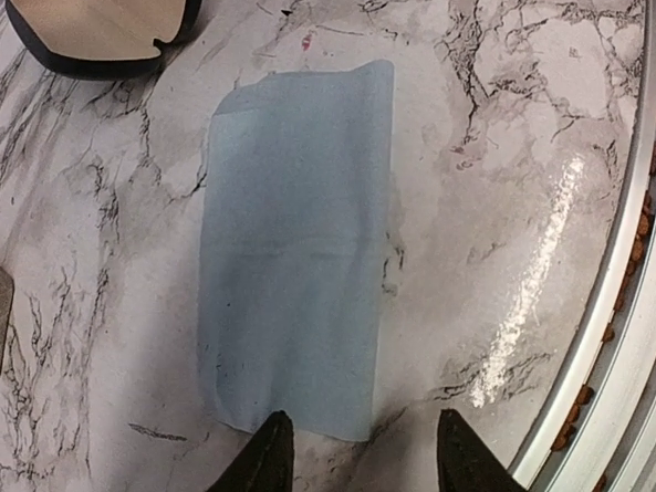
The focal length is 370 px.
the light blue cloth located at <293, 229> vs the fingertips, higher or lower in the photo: higher
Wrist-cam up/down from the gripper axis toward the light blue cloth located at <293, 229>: up
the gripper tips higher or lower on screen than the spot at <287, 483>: higher
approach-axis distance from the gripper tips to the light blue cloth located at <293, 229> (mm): 56
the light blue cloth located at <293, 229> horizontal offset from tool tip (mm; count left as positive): +25
